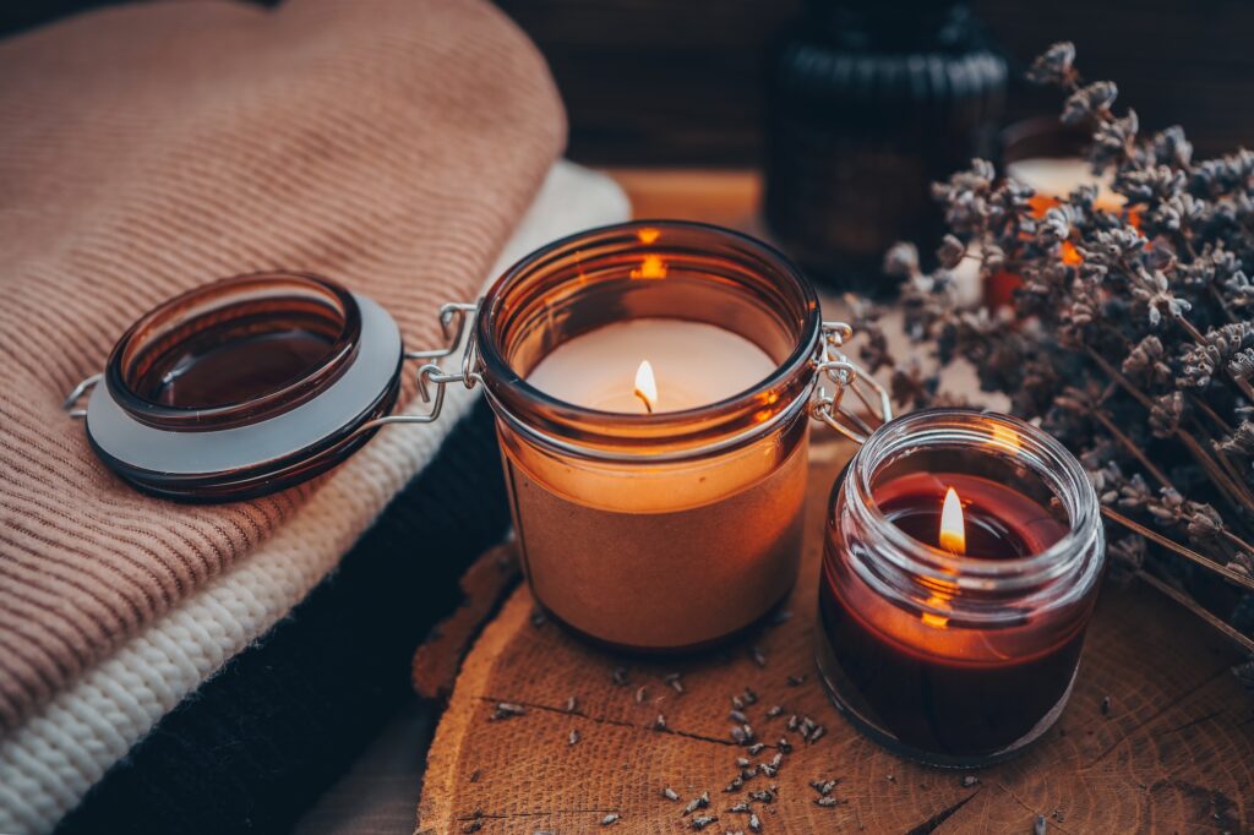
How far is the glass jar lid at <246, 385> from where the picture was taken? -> Somewhere near 38 cm.
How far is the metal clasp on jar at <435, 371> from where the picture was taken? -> Somewhere near 35 cm.
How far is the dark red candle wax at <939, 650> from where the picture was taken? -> Somewhere near 32 cm.
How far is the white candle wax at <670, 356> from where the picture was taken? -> Somewhere near 39 cm.
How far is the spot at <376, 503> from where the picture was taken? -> Somewhere near 38 cm.
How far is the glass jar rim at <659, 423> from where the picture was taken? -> Somewhere near 32 cm.
